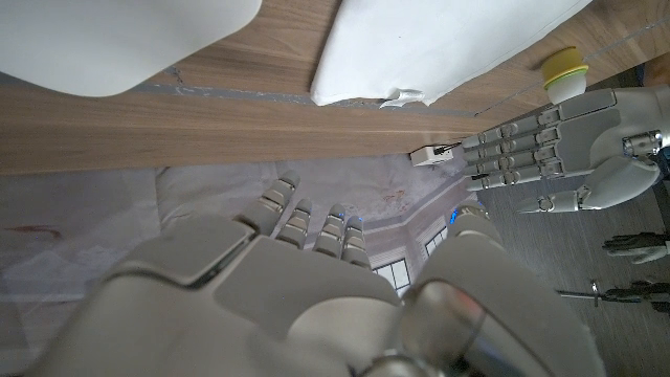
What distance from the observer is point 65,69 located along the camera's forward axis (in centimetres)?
18.0

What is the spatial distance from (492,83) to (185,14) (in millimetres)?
476

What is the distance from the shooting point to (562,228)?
5.118ft

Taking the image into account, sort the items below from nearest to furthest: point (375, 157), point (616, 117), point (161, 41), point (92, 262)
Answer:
1. point (161, 41)
2. point (616, 117)
3. point (92, 262)
4. point (375, 157)

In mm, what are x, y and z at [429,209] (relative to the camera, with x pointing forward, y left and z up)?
(867, -338, -45)

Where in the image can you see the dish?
[115,42]

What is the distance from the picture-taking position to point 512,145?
0.338 m

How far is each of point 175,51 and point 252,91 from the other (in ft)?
0.350

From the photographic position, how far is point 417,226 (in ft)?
2.633

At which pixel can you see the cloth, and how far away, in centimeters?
[440, 42], 27.5 centimeters

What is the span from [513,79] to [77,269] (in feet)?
2.630

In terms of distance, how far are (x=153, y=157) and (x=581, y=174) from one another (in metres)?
0.641

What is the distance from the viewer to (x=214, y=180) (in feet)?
1.638

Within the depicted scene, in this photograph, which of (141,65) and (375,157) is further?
(375,157)

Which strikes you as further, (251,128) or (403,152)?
(403,152)

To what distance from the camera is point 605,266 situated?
1.478 m

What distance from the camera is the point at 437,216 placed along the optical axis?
0.879m

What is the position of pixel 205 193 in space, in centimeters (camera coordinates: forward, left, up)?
(48.6, 27.9, 0.7)

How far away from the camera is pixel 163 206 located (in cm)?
44.4
